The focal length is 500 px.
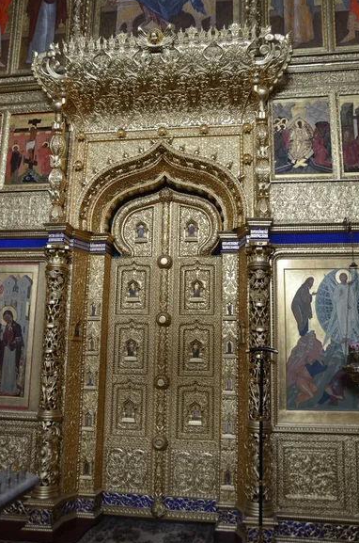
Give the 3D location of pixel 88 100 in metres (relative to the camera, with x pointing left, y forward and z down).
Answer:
(1.49, 8.17, -2.82)

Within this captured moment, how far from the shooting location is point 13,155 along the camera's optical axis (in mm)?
8423

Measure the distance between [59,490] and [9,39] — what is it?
764 centimetres

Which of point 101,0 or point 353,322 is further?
point 101,0

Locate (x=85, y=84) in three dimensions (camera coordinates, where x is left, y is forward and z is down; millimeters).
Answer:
(1515, 7952, -3000)

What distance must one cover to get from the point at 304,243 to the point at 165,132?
2898 millimetres

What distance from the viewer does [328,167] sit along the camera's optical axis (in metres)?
7.57

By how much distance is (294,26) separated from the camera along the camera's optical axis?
26.7ft

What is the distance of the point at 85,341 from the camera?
26.4ft

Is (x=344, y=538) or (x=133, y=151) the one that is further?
(x=133, y=151)

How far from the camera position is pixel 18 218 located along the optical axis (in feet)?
26.7

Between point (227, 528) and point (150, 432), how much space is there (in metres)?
1.80

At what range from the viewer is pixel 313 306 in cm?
728

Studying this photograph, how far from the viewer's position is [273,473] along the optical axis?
6.92 metres

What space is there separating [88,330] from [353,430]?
426 cm

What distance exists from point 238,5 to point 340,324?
5.52 metres

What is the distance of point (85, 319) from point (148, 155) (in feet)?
9.40

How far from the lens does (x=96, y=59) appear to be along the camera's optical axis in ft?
25.4

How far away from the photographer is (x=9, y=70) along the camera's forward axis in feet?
28.7

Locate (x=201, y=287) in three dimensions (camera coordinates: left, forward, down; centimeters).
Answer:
(-37, 822, 26)
